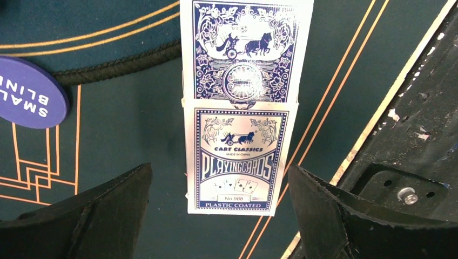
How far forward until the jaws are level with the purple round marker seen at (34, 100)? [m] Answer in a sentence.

Measured along the approach axis, the fingertips are short of the purple round marker seen at (34, 100) by 0.025 m.

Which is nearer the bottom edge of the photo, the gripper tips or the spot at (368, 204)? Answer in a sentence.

The spot at (368, 204) is nearer the bottom of the photo than the gripper tips.

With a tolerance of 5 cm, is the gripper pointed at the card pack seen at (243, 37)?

no

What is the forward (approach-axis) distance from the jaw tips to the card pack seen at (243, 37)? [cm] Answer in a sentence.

Counting only the direction the gripper points, the card pack seen at (243, 37) is ahead of the jaw tips by 3.1 cm.

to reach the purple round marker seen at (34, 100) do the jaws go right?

no

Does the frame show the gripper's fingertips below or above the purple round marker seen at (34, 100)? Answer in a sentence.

The gripper's fingertips appear below the purple round marker seen at (34, 100) in the frame.

